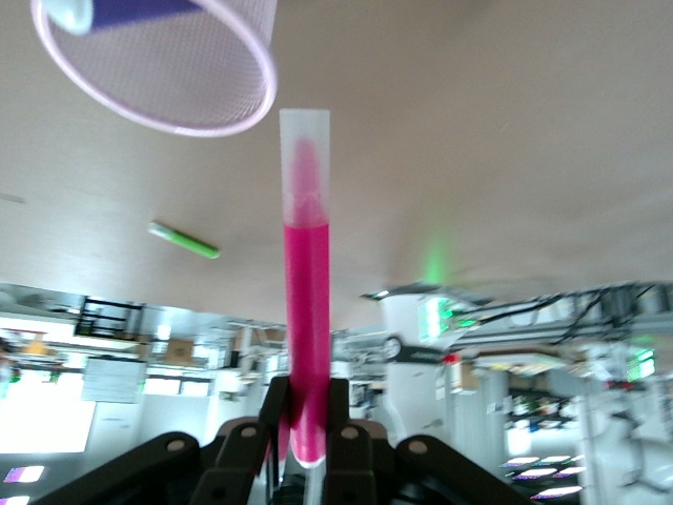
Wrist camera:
What's the actual width across the magenta-pink pen at pixel (305, 128)? Answer in a sentence.
Answer: Measured across, the magenta-pink pen at pixel (305, 128) comes to 0.014 metres.
